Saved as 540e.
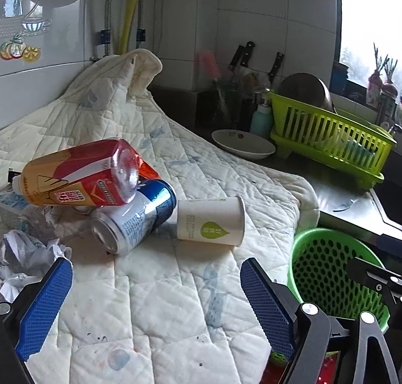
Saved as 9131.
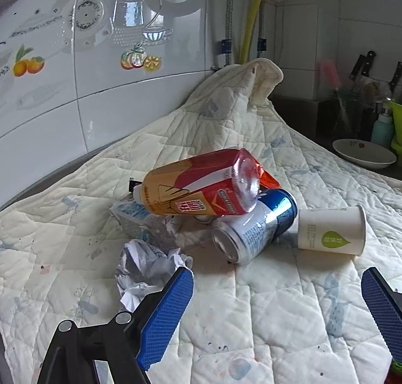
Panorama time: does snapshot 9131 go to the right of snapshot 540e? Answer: no
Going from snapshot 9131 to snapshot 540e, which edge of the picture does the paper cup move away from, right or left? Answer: right
